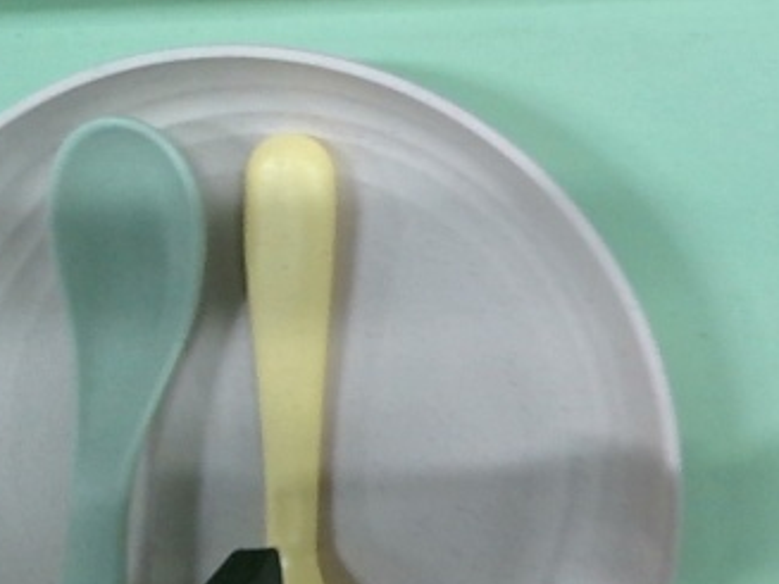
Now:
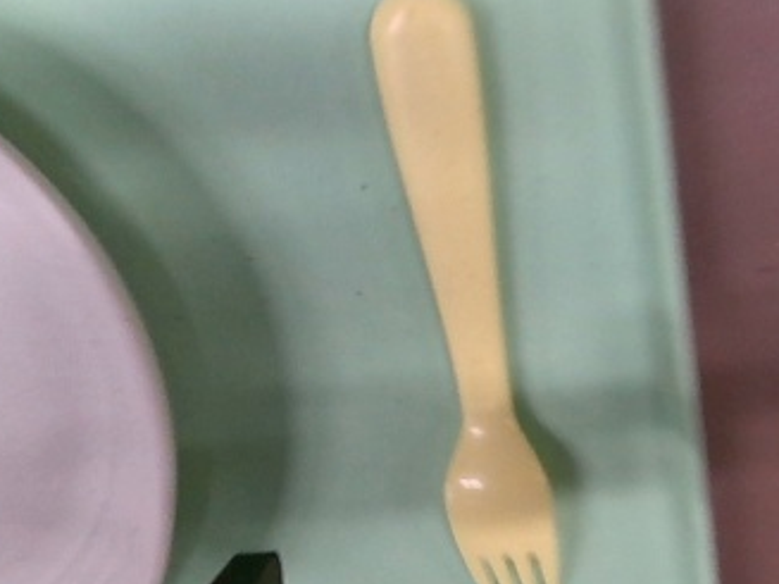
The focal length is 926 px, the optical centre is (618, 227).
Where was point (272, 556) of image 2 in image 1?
on the gripper
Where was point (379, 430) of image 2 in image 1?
out of view
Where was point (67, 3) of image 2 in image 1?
[585, 85]
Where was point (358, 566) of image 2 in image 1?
out of view
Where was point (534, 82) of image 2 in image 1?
out of view
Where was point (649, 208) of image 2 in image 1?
out of view
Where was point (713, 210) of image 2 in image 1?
out of view
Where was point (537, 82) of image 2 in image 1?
out of view
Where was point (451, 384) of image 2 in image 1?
out of view
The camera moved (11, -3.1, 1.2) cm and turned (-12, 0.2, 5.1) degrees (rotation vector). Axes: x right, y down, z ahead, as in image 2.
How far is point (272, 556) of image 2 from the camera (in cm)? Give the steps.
Match in image 1: it moves with the camera, so can't triangulate
Estimated depth ≈ 14.6 cm
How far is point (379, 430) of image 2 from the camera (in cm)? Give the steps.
Match in image 1: out of view, so can't triangulate
Estimated depth ≈ 23.2 cm
